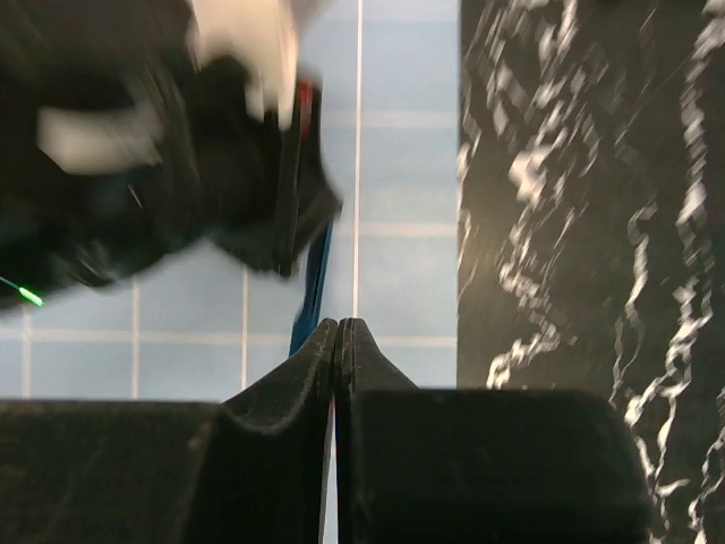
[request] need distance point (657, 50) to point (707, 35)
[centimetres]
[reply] 3.8 cm.
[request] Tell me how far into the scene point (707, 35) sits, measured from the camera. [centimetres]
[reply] 33.0 cm.
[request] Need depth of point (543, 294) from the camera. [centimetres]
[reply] 33.0 cm.
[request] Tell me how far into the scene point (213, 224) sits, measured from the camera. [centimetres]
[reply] 18.5 cm.
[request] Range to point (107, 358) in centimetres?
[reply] 32.7 cm.
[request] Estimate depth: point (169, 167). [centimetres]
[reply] 15.5 cm.
